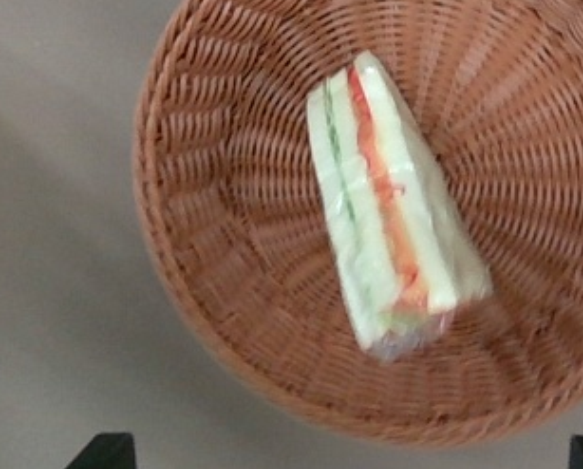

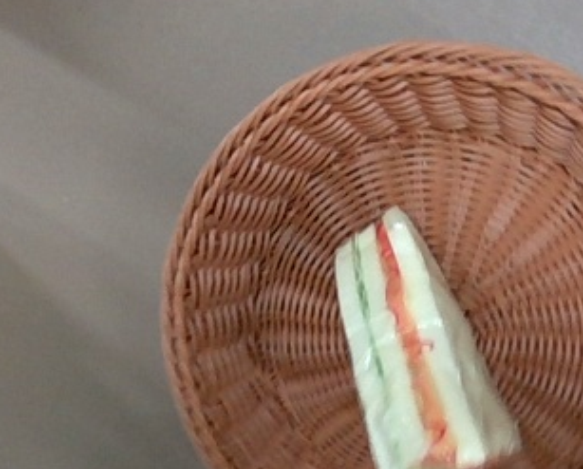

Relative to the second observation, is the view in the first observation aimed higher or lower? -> lower
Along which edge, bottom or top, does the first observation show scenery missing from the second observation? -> bottom
